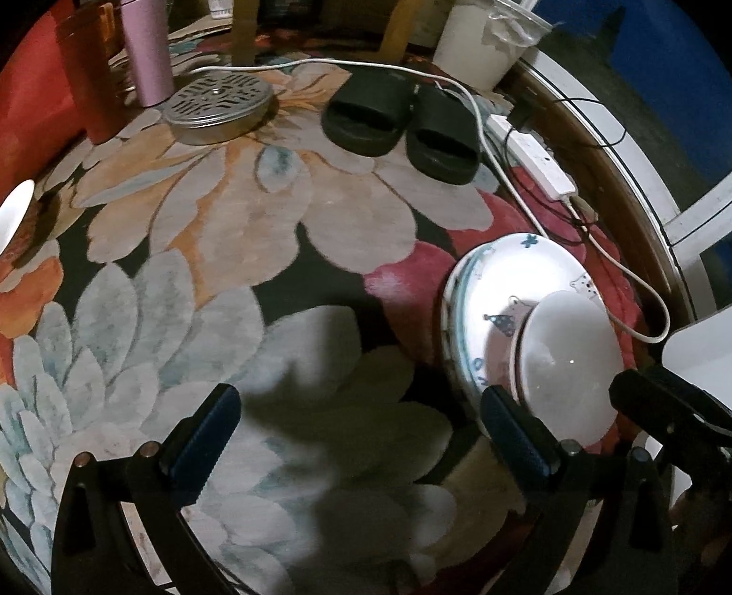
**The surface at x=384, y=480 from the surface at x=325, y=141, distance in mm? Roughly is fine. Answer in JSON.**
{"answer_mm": 338}

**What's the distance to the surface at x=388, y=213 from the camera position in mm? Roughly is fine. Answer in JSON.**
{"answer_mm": 273}

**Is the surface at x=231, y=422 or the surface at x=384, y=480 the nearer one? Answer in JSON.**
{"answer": "surface at x=231, y=422"}

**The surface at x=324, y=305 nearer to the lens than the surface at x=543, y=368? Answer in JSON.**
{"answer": false}

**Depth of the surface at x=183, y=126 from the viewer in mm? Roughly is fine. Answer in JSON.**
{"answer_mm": 225}

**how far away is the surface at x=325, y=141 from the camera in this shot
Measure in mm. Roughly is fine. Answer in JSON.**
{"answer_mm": 295}

